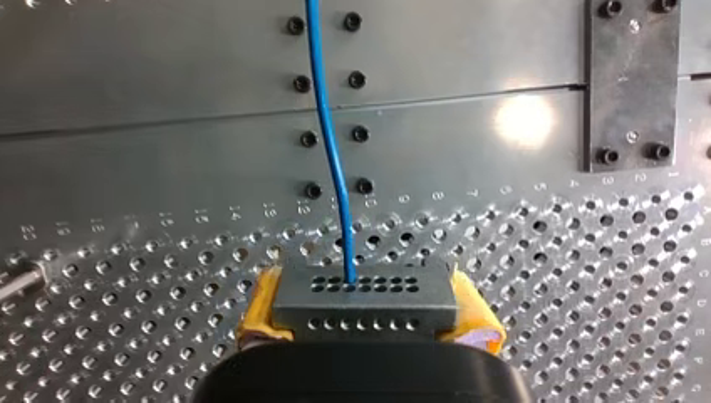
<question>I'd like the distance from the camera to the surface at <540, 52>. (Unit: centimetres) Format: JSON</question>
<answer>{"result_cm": 28.4}</answer>
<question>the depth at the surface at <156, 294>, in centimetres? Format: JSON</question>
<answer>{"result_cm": 30.5}</answer>
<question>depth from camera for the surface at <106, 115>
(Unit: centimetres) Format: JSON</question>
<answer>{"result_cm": 28.2}</answer>
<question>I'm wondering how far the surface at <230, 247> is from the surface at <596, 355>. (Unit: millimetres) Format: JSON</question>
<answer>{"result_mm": 240}</answer>
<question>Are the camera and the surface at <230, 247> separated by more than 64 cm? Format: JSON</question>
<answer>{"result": false}</answer>
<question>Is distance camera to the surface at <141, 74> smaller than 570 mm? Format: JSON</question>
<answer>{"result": true}</answer>
